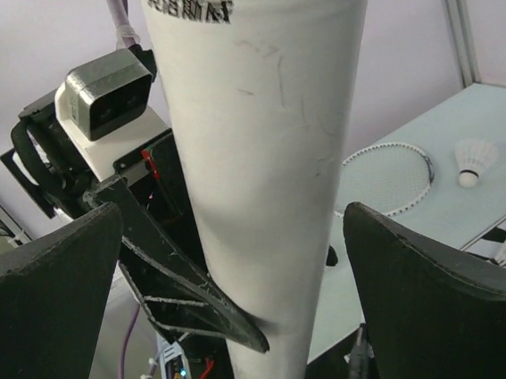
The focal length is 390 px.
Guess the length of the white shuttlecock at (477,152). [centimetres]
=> Roughly 7.0 centimetres at its longest.
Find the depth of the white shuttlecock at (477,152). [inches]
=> 24.0 inches, roughly.
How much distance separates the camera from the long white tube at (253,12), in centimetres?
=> Depth: 8.8 centimetres.
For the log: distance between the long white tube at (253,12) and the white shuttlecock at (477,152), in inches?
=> They're about 25.5 inches apart.
